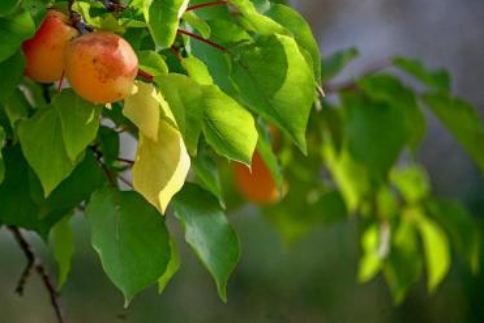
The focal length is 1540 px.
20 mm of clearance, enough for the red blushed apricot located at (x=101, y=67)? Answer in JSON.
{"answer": false}
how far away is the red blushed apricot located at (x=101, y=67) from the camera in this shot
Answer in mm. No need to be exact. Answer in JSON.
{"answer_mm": 808}
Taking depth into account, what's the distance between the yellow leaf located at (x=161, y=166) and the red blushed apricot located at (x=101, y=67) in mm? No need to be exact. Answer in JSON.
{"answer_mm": 74}
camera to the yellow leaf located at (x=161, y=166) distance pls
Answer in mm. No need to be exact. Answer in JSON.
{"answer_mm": 848}
